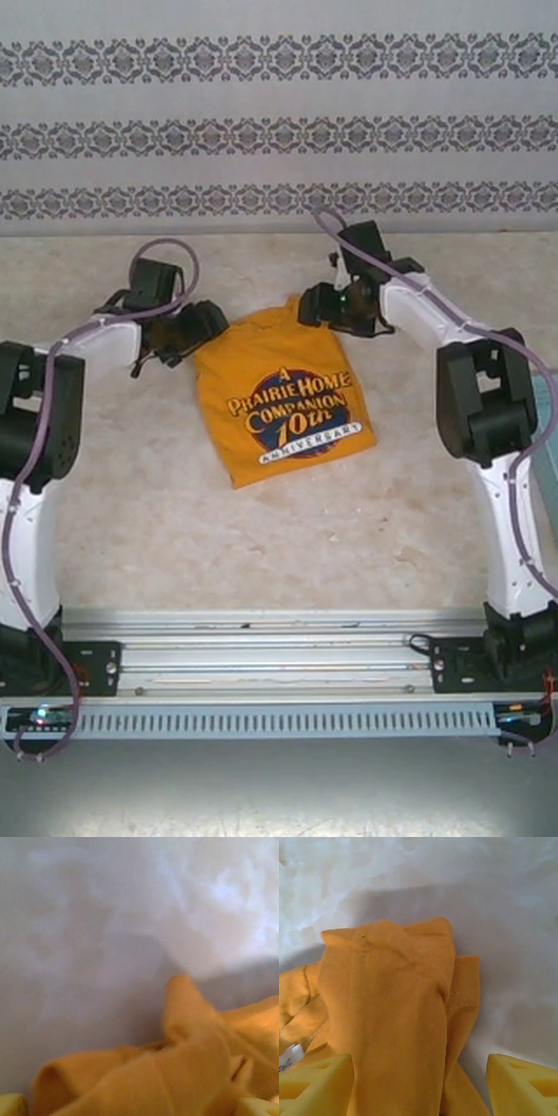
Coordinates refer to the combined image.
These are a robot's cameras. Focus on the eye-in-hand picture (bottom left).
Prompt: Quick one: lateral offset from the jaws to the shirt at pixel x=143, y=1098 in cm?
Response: right by 0.3

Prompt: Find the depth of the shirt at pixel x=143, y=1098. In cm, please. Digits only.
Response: 7.9

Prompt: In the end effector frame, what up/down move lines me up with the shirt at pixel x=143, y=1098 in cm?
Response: up by 1.4

